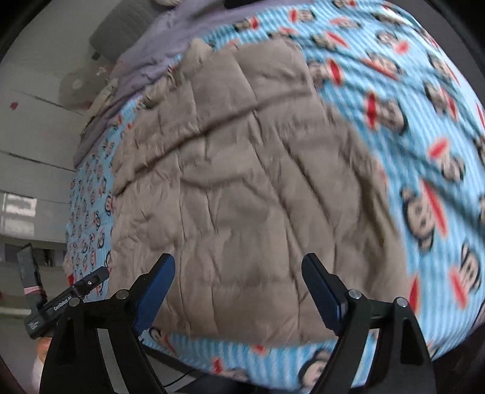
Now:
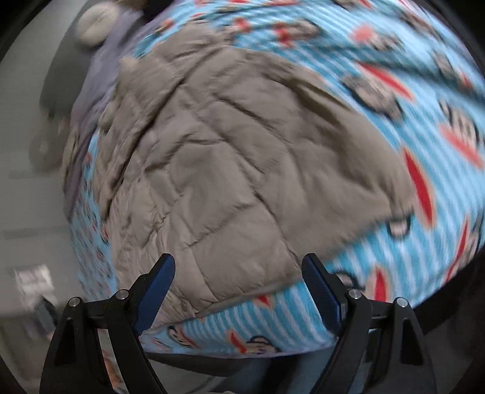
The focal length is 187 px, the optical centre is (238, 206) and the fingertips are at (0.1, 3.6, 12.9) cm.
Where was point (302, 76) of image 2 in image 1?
[375, 181]
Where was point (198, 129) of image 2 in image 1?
[258, 176]
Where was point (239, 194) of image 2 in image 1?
[278, 266]
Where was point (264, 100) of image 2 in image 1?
[333, 185]
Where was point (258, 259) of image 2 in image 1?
[271, 324]
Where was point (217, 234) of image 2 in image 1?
[245, 290]
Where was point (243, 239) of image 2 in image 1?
[266, 304]
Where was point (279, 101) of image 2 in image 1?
[346, 193]
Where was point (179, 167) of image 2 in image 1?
[224, 203]
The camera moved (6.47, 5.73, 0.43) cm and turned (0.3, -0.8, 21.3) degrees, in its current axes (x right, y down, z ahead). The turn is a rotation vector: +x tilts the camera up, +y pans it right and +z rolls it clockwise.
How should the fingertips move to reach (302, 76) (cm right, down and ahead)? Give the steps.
In image 1: (375, 181)
Lens distortion: too large to triangulate
Depth: about 15.4 cm
Right of the camera: about 6.7 cm
Down from the camera: about -13.7 cm
Offset = (right, down, depth) - fingertips = (6.7, -13.7, 15.4) - (0.1, 3.6, 12.9) = (6.6, -17.3, 2.5) cm
If I closed now, would that point be between the fingertips? no
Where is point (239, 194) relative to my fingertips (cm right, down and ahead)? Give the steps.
In image 1: (278, 266)
Lens distortion: small
With the camera's turn undone = (278, 266) rotated by (-0.3, 0.8, -21.3) degrees = (300, 248)
Parallax in x = 300 - 239 = 61 px
Pixels from centre = 300 - 238 = 62 px
Depth = (focal length * move right - pixels from centre * move ahead) / parallax = (187 * 6.47 - 62 * 0.43) / 61 = (1209.89 - 26.66) / 61 = 1183.23 / 61 = 19.4 cm
Right of the camera = (x - centre x) * depth / focal length = (239 - 238) * 19.4 / 187 = 0.1 cm
Down from the camera = (y - centre y) * depth / focal length = (194 - 206) * 19.4 / 187 = -1.2 cm
Offset = (right, down, depth) - fingertips = (0.1, -1.2, 19.4) - (0.1, 3.6, 12.9) = (0.0, -4.8, 6.5) cm
If I closed now, would that point be between the fingertips? no
